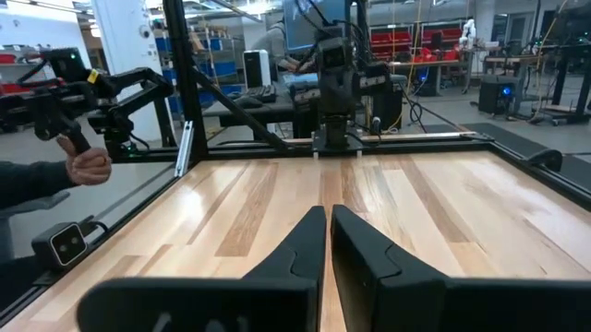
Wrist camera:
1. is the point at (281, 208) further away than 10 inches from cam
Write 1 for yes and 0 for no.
1
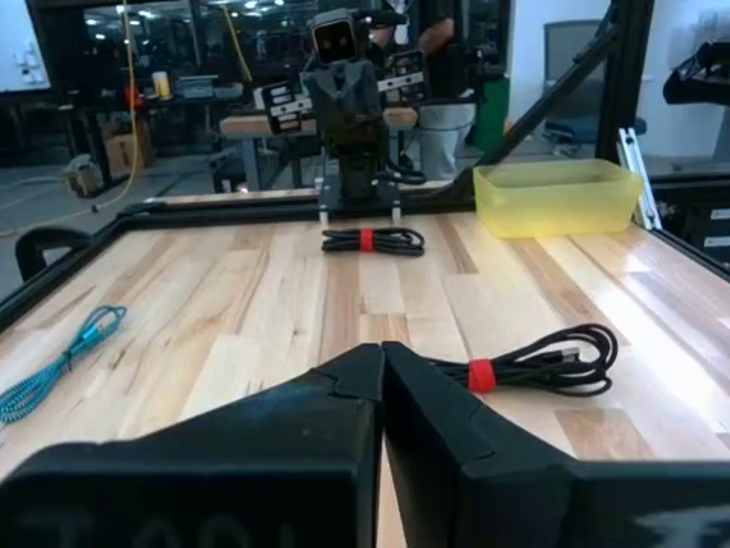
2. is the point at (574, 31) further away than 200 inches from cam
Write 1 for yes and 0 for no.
0
